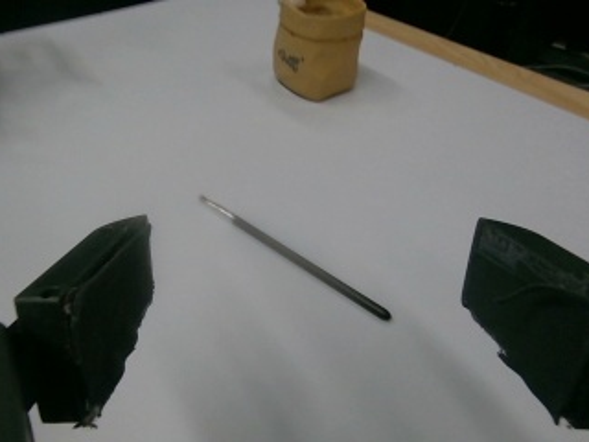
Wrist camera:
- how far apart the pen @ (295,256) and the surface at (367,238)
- About 5.0 centimeters, straight-line.
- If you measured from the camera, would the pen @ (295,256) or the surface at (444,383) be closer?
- The closer one is the surface at (444,383).
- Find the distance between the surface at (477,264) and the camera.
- Its depth is about 8.9 centimeters.
